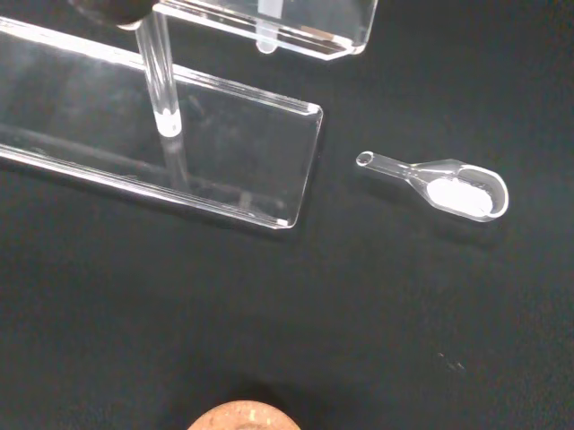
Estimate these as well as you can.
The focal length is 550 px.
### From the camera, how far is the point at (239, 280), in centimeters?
approx. 34.9 centimeters

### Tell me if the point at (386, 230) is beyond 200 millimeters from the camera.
yes

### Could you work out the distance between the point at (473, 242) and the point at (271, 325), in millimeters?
approx. 151 millimeters

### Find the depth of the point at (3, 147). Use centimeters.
approx. 35.7 centimeters

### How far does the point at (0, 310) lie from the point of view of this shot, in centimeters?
approx. 32.6 centimeters

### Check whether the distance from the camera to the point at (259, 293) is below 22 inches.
yes

